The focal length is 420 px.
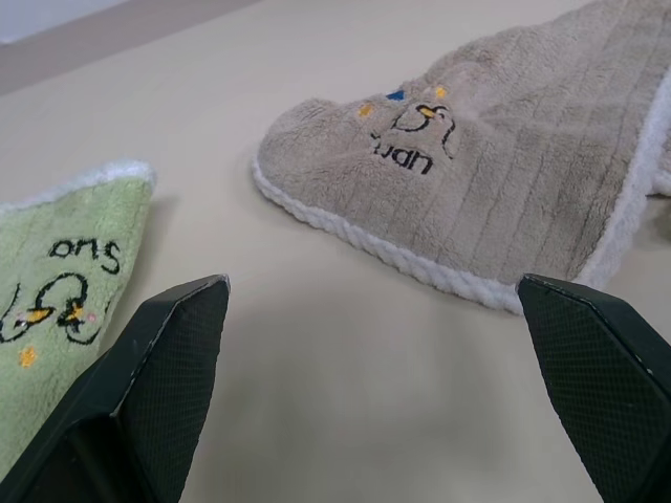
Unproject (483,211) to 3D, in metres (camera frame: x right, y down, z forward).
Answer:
(0.062, -0.018, 0.172)

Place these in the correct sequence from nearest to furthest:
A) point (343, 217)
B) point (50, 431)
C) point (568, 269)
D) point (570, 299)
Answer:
point (50, 431)
point (570, 299)
point (568, 269)
point (343, 217)

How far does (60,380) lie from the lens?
15.6 cm

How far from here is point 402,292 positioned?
164 millimetres

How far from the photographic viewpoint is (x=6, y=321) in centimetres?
16.5

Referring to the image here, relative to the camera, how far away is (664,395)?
57 mm

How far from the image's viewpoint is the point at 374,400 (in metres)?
0.14

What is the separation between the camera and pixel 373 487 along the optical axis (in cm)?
12.0

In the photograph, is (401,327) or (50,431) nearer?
(50,431)

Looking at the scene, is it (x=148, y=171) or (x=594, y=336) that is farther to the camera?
(x=148, y=171)

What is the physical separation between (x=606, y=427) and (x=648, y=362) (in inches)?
0.60

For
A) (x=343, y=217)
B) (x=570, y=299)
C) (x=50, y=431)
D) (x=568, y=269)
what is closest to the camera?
(x=50, y=431)

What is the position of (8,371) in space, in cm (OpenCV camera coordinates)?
(-12.3, 4.5, 15.3)

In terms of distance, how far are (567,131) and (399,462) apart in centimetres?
15.0

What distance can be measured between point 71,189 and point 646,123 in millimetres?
262

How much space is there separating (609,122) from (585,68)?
53 millimetres

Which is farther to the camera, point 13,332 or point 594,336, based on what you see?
point 13,332

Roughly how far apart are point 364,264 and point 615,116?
12.6cm

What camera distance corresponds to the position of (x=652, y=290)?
14.0 cm

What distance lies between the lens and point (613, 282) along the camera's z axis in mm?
145

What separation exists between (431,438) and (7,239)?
0.21 m

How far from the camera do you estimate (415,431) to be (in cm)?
12.9

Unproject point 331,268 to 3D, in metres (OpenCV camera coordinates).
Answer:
(-0.002, 0.007, 0.180)
